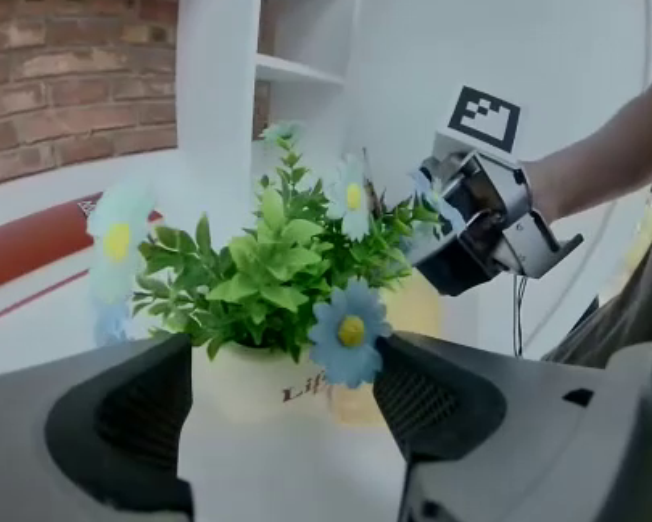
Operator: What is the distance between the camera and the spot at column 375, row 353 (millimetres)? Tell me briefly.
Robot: Estimated at 90 mm.
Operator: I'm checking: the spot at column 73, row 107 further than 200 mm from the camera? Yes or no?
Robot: yes
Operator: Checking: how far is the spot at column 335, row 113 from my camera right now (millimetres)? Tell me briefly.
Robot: I'd say 480 mm.
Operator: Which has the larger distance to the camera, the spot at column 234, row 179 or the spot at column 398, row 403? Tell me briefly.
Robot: The farther one is the spot at column 234, row 179.
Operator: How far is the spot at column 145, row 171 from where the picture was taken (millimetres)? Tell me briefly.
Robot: 384 mm.
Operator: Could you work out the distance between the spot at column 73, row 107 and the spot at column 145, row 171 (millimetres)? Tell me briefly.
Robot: Approximately 201 mm.
